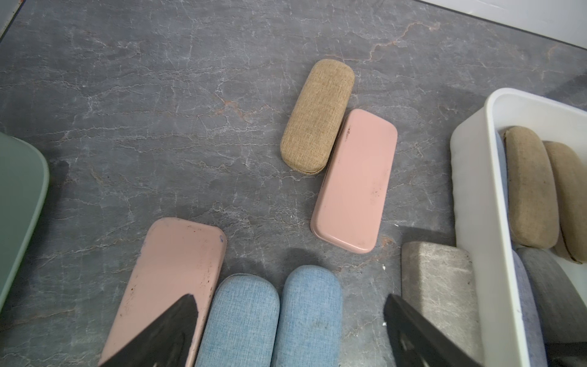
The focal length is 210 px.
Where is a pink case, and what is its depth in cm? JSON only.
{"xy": [345, 222], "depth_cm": 21.8}
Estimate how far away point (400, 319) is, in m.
0.08
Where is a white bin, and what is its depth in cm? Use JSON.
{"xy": [512, 107], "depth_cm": 27.5}
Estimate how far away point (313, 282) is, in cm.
19.5
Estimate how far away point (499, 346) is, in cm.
18.7
